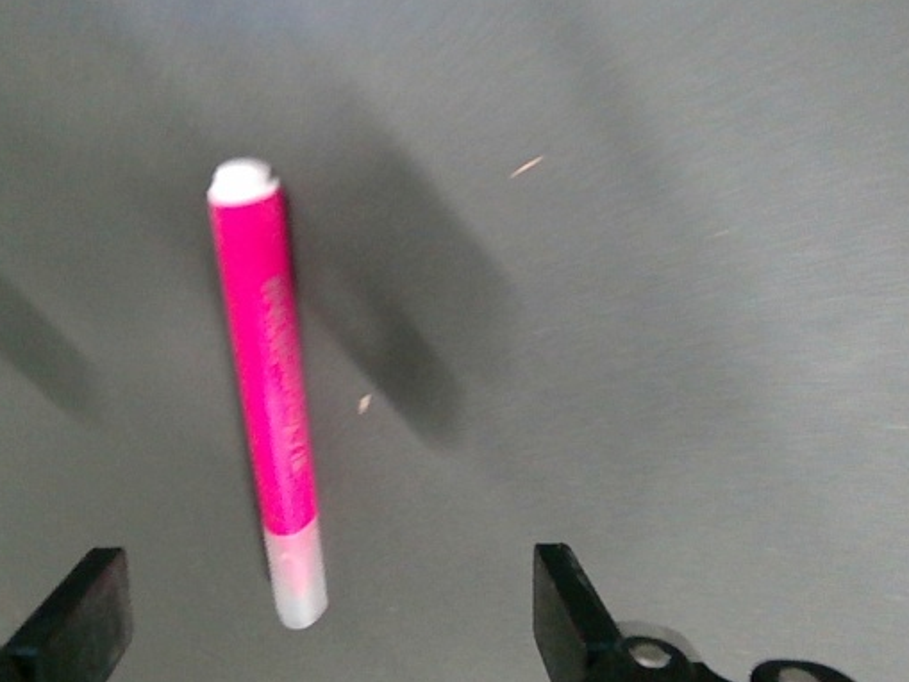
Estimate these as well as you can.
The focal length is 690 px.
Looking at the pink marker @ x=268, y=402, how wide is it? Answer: 1.6 cm.
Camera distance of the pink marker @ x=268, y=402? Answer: 16.4 cm.
